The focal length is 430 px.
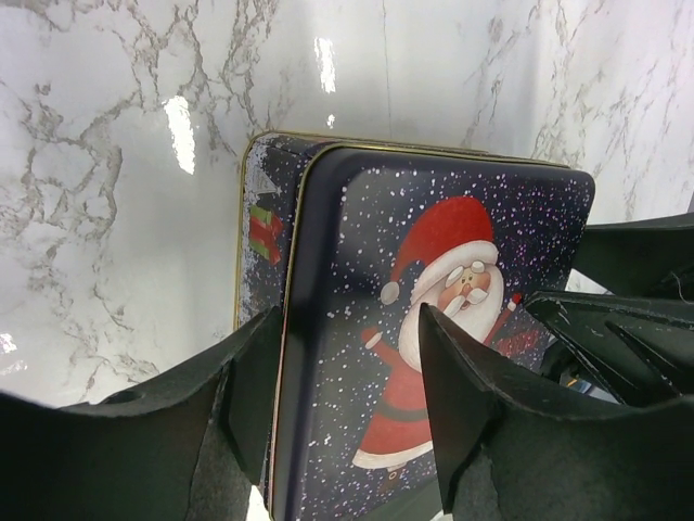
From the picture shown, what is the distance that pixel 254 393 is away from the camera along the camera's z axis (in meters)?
0.10

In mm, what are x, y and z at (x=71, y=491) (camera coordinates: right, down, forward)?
(-29, 23, 43)

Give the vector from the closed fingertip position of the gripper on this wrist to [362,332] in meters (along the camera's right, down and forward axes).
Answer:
(0.005, 0.006, 0.000)

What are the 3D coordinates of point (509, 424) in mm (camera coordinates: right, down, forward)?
(23, 24, 63)

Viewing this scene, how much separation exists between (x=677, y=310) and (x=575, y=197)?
0.07m

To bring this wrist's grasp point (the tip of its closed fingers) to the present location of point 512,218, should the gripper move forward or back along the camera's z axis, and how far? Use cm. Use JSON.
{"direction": "forward", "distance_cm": 3.1}

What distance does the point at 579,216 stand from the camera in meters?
0.22

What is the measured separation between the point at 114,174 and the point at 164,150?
1.9 cm

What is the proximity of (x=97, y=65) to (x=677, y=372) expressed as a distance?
0.26 meters

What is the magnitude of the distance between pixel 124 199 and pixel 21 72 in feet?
0.15

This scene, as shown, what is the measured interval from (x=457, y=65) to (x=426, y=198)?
122 mm

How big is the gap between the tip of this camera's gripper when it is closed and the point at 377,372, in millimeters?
30

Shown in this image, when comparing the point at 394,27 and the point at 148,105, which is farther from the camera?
the point at 394,27

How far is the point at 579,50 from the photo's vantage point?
11.41 inches

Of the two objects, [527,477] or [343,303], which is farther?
[343,303]

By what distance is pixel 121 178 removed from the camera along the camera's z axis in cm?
15.0

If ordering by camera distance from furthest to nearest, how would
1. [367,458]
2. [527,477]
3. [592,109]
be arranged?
1. [592,109]
2. [367,458]
3. [527,477]

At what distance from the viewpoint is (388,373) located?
16.9cm

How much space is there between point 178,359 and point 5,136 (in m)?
0.10

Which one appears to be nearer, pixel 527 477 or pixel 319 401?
pixel 527 477

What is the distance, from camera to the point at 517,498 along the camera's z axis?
6.5 centimetres

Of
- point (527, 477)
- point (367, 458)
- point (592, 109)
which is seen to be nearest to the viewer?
point (527, 477)

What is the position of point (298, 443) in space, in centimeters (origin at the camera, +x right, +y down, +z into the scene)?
(-2.0, 6.7, 15.6)

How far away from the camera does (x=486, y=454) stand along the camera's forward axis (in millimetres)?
73

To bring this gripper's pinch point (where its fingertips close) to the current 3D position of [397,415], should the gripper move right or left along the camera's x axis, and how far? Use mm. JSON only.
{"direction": "right", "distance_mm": 21}

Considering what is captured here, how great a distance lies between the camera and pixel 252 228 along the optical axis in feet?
0.55

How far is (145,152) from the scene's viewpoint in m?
0.15
